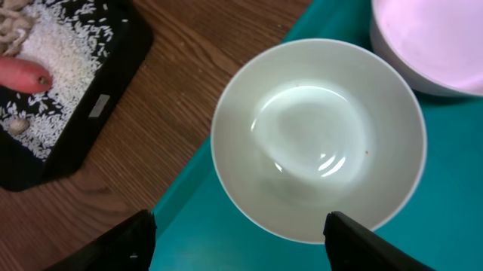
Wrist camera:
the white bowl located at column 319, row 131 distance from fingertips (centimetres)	10.5
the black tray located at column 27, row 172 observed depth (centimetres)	23.2
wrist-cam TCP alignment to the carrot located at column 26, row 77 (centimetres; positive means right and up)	(-20.1, 2.5)
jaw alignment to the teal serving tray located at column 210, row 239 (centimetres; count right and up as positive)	(-2.4, -9.0)
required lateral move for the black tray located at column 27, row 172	left
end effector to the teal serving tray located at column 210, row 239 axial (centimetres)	7.4
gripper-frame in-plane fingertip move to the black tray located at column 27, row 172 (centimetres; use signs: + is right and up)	(-20.4, -5.8)
